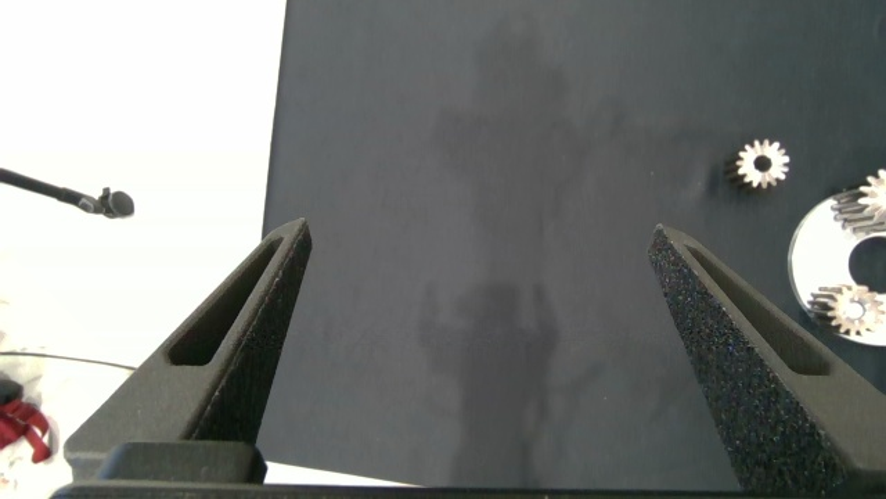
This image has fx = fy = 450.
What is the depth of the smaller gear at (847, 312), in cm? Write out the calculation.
True size ≈ 4.1 cm
Endpoints: (847, 286), (847, 334)
Apparent size = 334 − 286 = 48 px
Depth = focal length × true size ÷ apparent size = 450 × 4.1 ÷ 48 = 38.4 cm
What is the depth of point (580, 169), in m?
0.432
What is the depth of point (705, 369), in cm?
9.8
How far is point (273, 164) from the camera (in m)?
0.473
